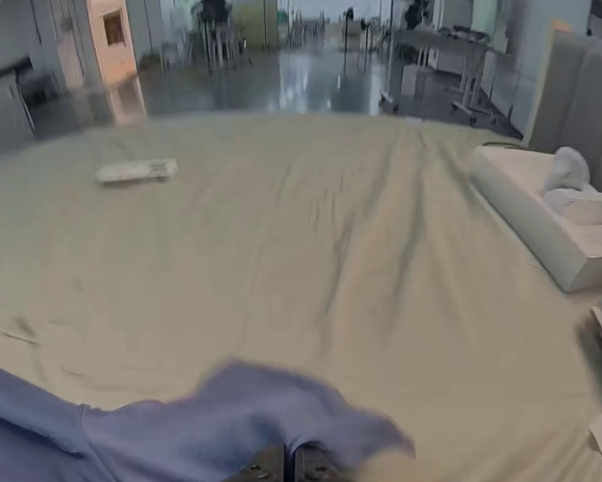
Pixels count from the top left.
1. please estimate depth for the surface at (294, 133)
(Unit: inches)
27.5 inches
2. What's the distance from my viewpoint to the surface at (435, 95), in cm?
355.4 centimeters
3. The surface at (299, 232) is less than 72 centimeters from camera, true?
Yes
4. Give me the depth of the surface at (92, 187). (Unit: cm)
55.1 centimeters
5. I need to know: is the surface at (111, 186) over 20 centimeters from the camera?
Yes
